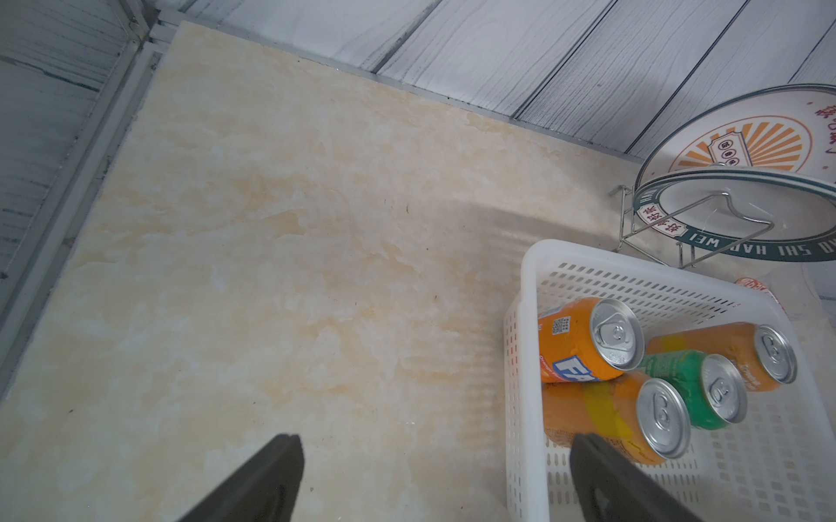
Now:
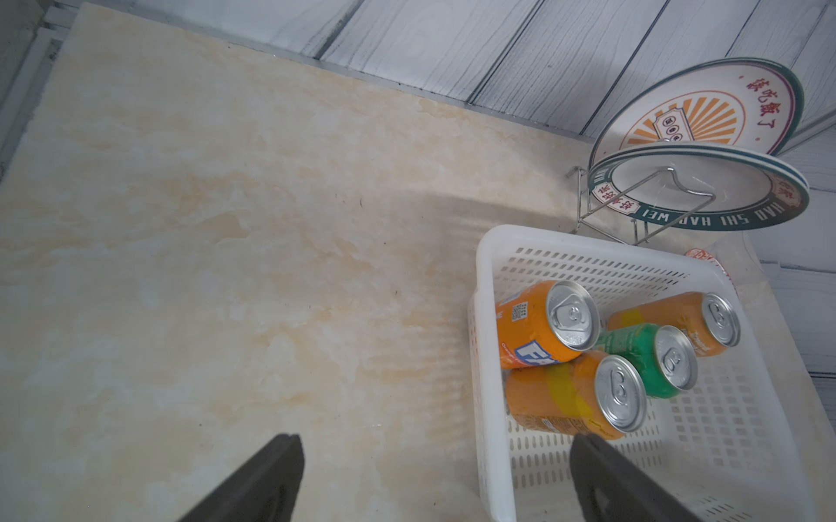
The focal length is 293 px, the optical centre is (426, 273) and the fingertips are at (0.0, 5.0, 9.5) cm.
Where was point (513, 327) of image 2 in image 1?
[553, 340]
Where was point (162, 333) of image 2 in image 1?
[227, 316]
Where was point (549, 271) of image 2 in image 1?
[590, 289]
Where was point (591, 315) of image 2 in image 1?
[635, 336]
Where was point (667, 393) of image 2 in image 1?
[712, 424]
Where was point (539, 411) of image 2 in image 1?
[572, 427]
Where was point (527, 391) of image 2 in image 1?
[560, 406]
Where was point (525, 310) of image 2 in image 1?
[567, 325]
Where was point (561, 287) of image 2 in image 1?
[605, 305]
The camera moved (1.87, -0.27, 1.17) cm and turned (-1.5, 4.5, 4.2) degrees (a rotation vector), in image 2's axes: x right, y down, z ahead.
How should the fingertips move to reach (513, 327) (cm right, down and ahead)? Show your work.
Match in image 1: (553, 340)
Lens distortion: small
Corrected for the turn = (553, 340) rotated by (1.5, -4.5, -4.2) degrees = (530, 322)
Parallax in x = 530 - 513 = 17 px
Pixels from centre = 530 - 426 = 104 px
Depth = (focal length * move right - pixels from centre * move ahead) / parallax = (293 * 1.87 - 104 * 1.17) / 17 = (547.91 - 121.68) / 17 = 426.23 / 17 = 25.1 cm
Right of the camera ~ 7.4 cm
Down from the camera ~ 4.3 cm
From the fingertips = (right, down, depth) - fingertips = (7.4, 4.3, 25.1) - (0.0, 5.0, 9.5) = (7.4, -0.7, 15.6) cm
Between the fingers? no
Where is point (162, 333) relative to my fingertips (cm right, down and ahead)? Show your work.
Match in image 1: (227, 316)
Lens distortion: small
Corrected for the turn = (227, 316) rotated by (1.5, -4.5, -4.2) degrees = (196, 327)
Parallax in x = 196 - 162 = 34 px
Pixels from centre = 196 - 426 = -230 px
Depth = (focal length * move right - pixels from centre * move ahead) / parallax = (293 * 1.87 - (-230) * 1.17) / 34 = (547.91 - (-269.1)) / 34 = 817.01 / 34 = 24.0 cm
Right of the camera ~ -21.8 cm
Down from the camera ~ 4.6 cm
From the fingertips = (right, down, depth) - fingertips = (-21.8, 4.6, 24.0) - (0.0, 5.0, 9.5) = (-21.8, -0.4, 14.5) cm
Between the fingers? no
